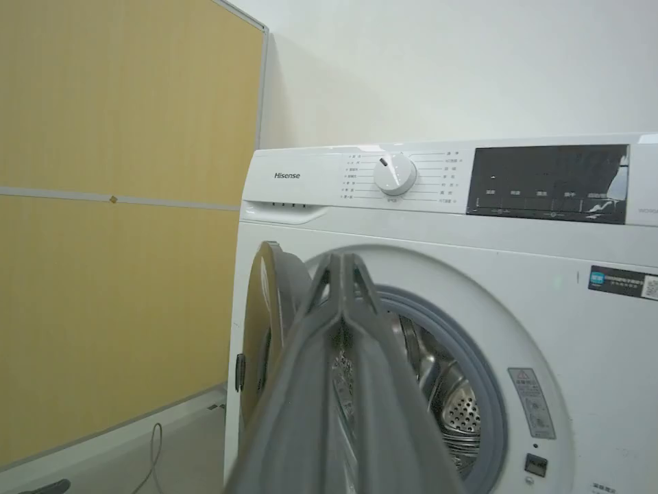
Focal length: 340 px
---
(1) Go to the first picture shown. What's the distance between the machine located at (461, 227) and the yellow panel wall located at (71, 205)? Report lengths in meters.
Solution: 0.978 m
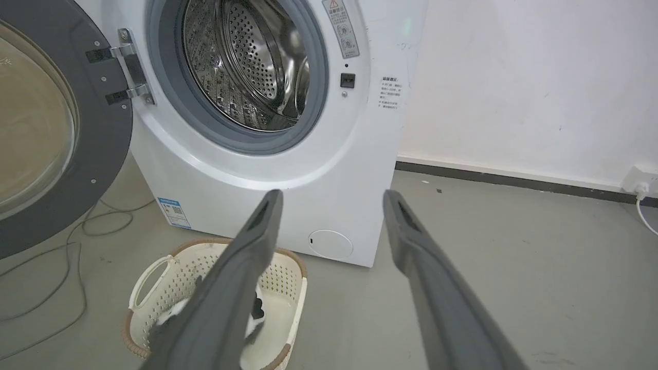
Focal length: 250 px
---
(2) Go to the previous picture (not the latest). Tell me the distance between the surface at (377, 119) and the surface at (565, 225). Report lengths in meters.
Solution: 0.795 m
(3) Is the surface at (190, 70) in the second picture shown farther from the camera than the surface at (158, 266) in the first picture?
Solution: No
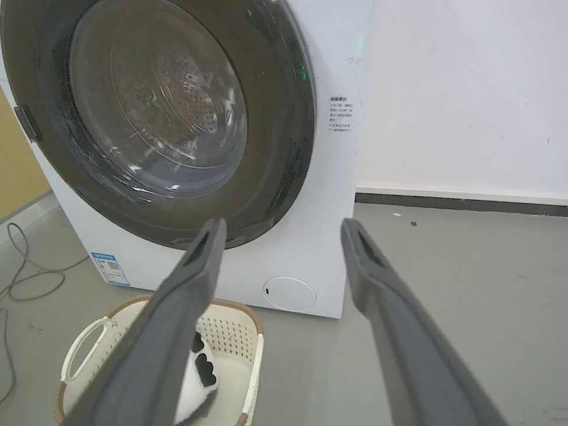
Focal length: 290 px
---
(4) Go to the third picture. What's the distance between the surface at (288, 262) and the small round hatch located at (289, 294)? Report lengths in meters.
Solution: 0.094 m
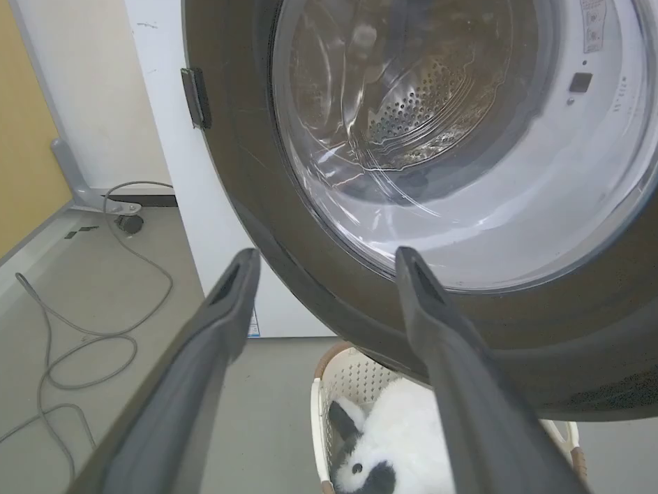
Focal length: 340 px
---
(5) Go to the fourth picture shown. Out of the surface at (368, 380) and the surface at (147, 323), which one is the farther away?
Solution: The surface at (147, 323)
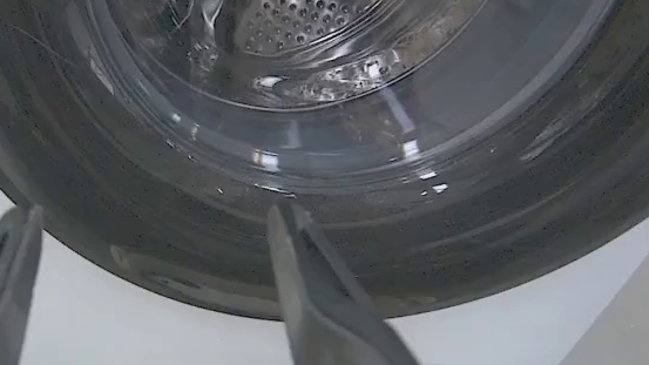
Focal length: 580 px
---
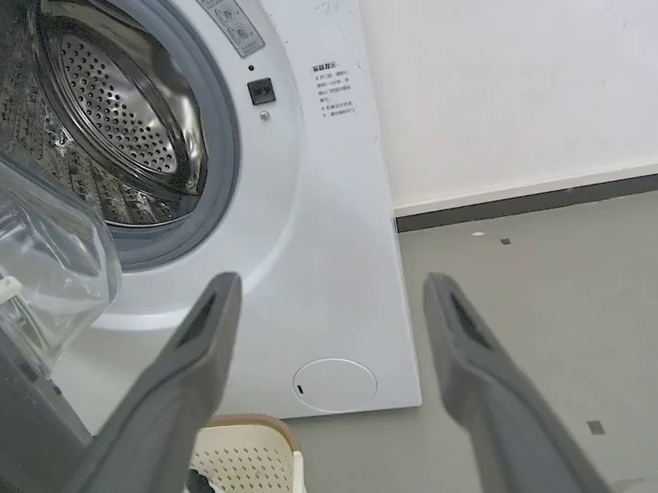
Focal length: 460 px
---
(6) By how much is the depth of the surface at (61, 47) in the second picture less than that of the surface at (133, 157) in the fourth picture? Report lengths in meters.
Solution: 0.617 m
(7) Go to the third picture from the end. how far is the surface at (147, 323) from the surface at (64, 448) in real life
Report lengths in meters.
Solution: 0.252 m
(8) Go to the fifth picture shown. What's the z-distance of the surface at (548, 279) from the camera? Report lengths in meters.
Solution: 0.520 m
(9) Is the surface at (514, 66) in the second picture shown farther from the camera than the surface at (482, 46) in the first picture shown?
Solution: No
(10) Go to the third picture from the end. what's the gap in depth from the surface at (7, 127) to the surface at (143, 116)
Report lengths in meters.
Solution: 0.154 m
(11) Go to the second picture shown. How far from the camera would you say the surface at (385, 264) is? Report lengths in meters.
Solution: 0.685 m
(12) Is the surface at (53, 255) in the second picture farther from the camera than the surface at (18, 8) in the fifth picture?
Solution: Yes
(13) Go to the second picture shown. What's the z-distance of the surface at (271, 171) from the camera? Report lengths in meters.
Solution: 0.547 m
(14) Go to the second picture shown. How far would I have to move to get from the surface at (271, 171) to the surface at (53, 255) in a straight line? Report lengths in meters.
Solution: 0.720 m
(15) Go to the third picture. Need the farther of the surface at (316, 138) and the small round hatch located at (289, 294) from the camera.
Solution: The small round hatch located at (289, 294)
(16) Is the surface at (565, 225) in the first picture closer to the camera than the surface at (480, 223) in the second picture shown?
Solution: Yes
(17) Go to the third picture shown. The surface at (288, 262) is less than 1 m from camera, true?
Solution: Yes
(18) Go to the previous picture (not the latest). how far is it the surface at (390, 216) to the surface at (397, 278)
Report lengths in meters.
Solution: 0.044 m
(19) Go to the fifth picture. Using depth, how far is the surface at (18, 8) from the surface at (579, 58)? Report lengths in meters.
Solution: 0.331 m
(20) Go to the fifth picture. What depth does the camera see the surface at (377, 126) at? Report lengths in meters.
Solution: 0.433 m
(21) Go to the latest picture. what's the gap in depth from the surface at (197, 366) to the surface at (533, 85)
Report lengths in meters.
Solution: 0.798 m
